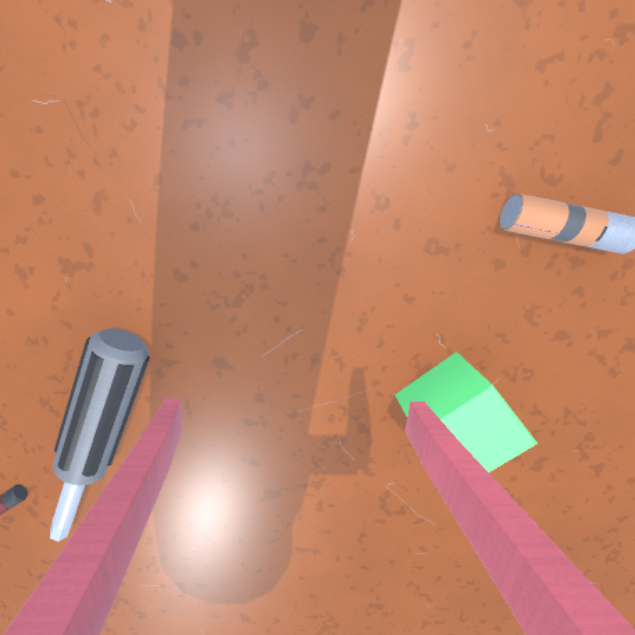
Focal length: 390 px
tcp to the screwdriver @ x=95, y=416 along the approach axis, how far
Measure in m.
0.041 m.

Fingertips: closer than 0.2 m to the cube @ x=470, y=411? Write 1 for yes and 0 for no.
1

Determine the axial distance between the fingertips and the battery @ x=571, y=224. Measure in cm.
4.8 cm.

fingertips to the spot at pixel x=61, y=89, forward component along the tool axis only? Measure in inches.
2.8 in.

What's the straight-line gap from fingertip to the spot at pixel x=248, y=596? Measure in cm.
18.5 cm.

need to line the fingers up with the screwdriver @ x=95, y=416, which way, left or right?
Left.

